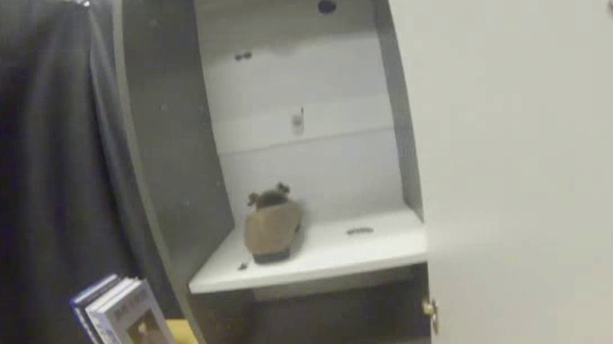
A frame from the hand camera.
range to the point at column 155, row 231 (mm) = 448
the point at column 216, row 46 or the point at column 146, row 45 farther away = point at column 216, row 46
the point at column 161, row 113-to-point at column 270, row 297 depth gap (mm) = 246
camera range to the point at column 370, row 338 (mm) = 555
